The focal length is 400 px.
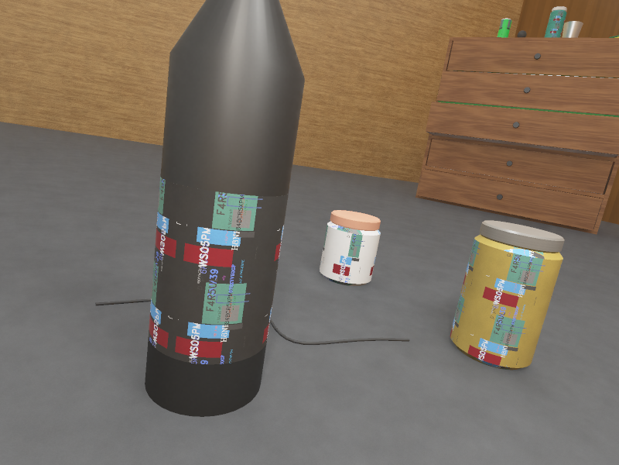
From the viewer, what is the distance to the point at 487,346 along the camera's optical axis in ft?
1.318

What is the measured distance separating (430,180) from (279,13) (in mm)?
2002

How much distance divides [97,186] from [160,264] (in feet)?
3.011

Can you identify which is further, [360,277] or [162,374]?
[360,277]

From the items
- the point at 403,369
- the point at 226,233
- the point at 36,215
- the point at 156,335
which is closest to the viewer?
the point at 226,233

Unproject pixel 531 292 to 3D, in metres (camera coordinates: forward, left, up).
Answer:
(0.382, -0.215, -0.058)

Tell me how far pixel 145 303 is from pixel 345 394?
9.29 inches

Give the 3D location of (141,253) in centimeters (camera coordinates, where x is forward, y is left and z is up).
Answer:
(58.2, 24.6, -3.0)

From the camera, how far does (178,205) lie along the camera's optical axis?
24.4 cm

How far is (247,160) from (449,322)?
381 mm

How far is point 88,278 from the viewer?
464 mm

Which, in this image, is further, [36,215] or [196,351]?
[36,215]

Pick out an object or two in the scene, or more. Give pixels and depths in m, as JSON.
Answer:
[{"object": "jar", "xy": [350, 248], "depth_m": 0.566}]

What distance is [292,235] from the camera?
0.839 m

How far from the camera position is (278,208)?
0.265 metres

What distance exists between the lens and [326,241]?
59.0cm

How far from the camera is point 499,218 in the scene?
1825 mm

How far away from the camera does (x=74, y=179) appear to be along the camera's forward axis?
42.93 inches
